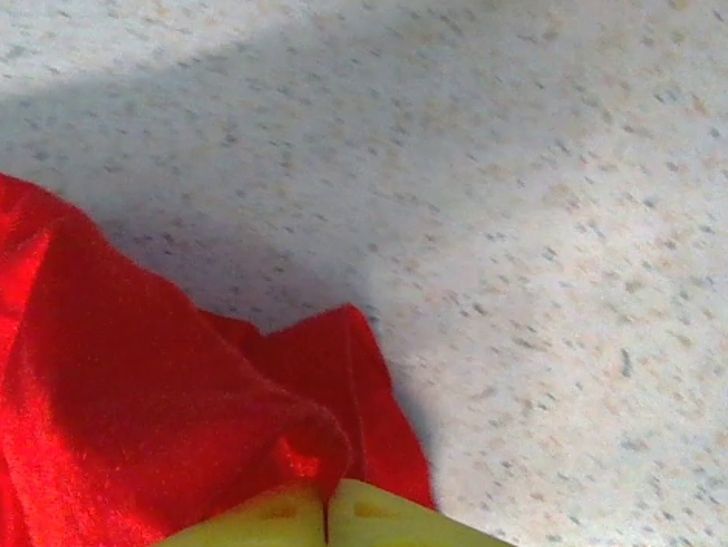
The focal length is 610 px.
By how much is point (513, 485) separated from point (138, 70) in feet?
0.65

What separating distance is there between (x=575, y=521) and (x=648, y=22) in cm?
15.6

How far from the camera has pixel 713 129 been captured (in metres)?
0.19

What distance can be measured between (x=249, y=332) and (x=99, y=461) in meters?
0.11

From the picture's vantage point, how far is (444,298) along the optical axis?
20.2 cm

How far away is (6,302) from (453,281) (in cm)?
16.0

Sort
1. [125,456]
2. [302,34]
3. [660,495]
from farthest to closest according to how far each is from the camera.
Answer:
[302,34] → [660,495] → [125,456]

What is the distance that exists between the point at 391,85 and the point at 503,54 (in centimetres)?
3.7

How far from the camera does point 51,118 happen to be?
23.1 cm

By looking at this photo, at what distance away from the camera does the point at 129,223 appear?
224mm

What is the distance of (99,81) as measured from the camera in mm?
227

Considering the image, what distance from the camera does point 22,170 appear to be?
0.23 meters

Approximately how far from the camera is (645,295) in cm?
19.1

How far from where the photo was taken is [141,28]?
0.735 feet

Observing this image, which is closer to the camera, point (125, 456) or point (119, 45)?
point (125, 456)

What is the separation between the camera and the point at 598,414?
193 mm

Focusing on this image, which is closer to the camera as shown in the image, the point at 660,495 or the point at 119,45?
the point at 660,495

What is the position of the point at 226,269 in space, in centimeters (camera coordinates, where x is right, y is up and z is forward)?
(-5.0, 0.1, 21.6)

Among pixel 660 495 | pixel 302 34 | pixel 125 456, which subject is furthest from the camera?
pixel 302 34

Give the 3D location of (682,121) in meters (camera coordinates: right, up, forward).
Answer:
(0.096, 0.046, 0.190)

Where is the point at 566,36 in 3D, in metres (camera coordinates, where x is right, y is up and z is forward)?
(0.063, 0.075, 0.196)

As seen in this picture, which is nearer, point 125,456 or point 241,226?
point 125,456
